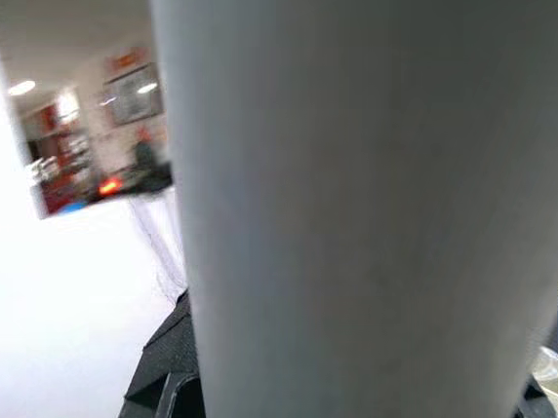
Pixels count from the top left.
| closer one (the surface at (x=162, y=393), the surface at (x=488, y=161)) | The surface at (x=488, y=161). |
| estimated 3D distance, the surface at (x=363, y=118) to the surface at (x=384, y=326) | 1 inch. |
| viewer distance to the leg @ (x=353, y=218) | 2 inches. |
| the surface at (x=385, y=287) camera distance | 2 inches. |
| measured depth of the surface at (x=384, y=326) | 2 inches. |
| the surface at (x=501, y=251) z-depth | 2 inches. |
